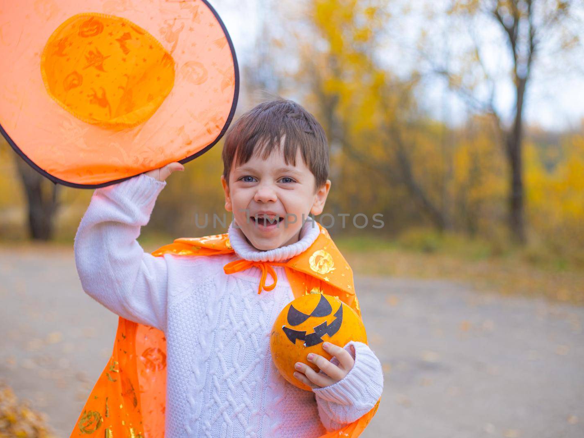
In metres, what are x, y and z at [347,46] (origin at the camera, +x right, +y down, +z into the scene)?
(1.92, -5.97, 17.33)

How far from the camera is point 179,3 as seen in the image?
6.09 feet

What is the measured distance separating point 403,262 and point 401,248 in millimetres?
3075

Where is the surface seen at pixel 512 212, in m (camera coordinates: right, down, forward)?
(6.04, -0.19, 13.76)

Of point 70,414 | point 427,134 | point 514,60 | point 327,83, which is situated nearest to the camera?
point 70,414

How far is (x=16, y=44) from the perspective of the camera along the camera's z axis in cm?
174

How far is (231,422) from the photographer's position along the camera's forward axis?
1750 mm

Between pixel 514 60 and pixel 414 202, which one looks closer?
pixel 514 60

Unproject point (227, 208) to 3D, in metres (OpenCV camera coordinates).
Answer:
(-0.27, -0.04, 2.07)

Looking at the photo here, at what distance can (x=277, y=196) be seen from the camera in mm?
1837

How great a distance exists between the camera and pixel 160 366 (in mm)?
2113

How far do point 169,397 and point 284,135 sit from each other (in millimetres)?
1072

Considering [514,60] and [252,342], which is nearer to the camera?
[252,342]

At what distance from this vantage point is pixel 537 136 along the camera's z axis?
75.3 feet

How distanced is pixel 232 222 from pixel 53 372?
4.66m

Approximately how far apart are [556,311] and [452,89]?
876 cm

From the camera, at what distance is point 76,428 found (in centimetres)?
208

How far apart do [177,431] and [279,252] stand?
75 centimetres

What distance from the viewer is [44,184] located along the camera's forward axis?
2016cm

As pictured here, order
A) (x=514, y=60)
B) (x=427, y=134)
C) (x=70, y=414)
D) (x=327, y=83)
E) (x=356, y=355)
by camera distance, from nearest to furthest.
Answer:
1. (x=356, y=355)
2. (x=70, y=414)
3. (x=514, y=60)
4. (x=327, y=83)
5. (x=427, y=134)

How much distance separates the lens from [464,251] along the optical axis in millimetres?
14712

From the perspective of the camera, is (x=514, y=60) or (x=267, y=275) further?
(x=514, y=60)

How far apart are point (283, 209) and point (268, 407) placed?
0.72 metres
